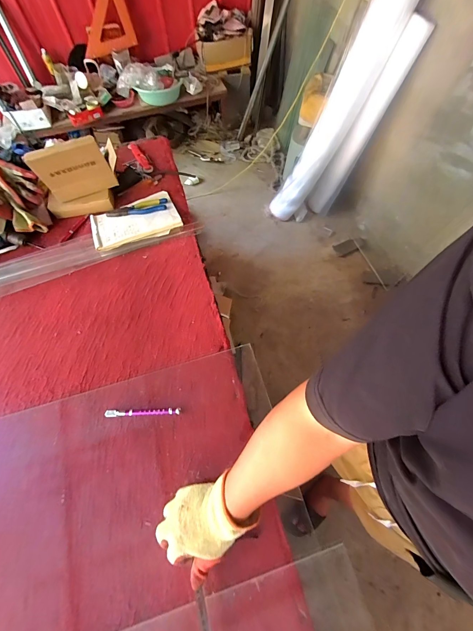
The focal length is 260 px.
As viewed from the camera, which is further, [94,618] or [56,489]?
[56,489]

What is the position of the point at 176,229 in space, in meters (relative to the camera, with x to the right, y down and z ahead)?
(-0.182, -0.261, 0.807)

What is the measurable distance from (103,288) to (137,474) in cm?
48.3

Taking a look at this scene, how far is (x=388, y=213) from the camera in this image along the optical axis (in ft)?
6.659

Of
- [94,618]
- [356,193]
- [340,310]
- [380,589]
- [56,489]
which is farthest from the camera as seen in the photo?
[356,193]

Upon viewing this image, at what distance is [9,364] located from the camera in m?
0.672

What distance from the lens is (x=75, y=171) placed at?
769mm

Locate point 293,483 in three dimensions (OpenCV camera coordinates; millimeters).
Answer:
(79, 231, 362)

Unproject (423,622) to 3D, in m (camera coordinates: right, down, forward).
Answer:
(0.759, 1.250, 1.075)

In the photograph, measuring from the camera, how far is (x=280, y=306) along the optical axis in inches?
66.29

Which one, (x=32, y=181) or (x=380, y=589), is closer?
(x=32, y=181)

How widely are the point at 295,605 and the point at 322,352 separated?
121.3 centimetres

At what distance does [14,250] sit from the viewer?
2.679ft

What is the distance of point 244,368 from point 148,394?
86.3 centimetres

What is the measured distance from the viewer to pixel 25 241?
821mm

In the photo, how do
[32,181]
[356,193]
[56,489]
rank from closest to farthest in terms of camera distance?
1. [56,489]
2. [32,181]
3. [356,193]

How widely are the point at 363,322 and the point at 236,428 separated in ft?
4.247

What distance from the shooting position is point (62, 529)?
0.520 m

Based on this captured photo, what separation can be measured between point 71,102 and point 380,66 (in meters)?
2.040

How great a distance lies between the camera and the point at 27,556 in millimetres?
506

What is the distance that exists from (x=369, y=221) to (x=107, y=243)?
1907 mm

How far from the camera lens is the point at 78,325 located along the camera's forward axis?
703 mm

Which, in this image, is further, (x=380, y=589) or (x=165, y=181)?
(x=380, y=589)
